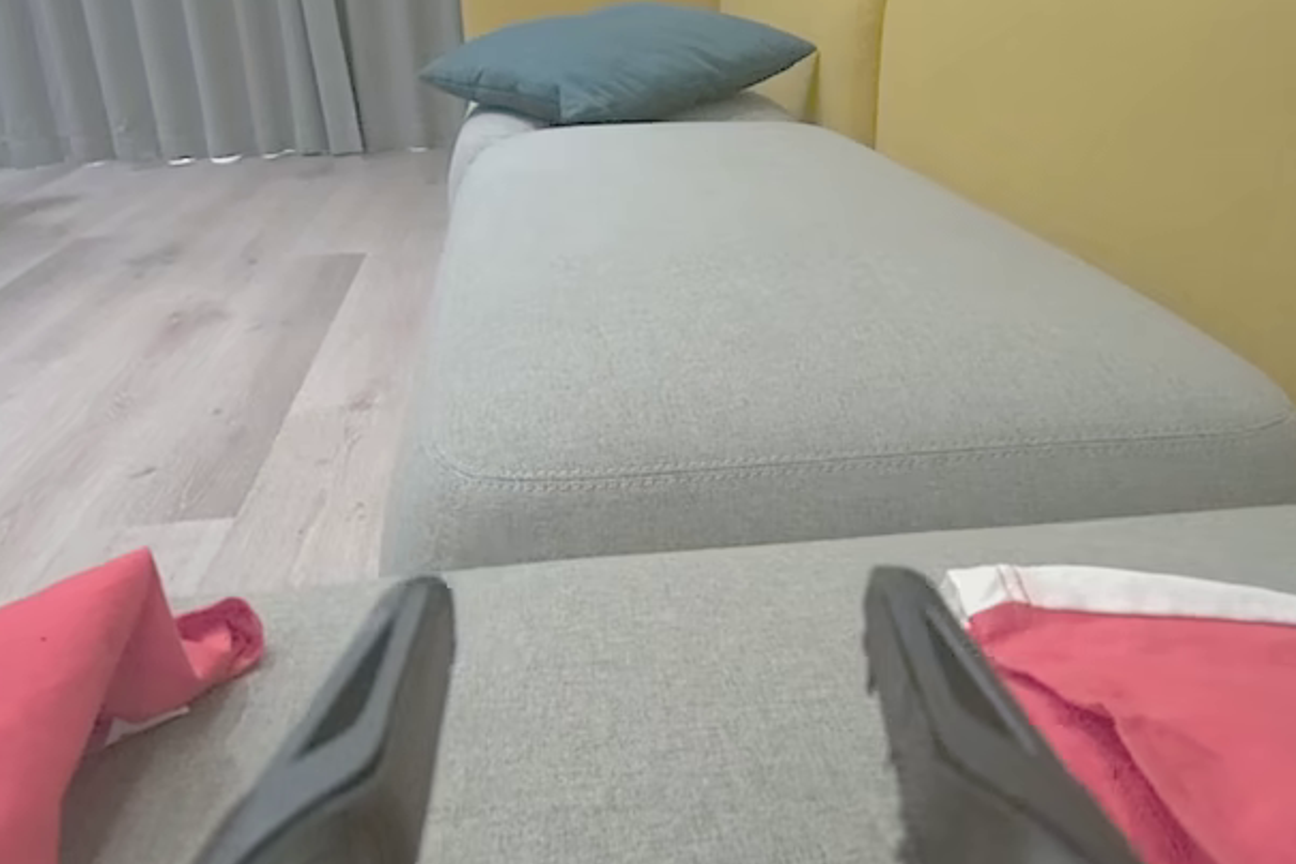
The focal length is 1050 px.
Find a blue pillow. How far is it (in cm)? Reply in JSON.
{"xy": [638, 58], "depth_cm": 156.9}
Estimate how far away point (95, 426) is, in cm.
147.4
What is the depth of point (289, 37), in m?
3.309
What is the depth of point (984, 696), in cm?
8.6
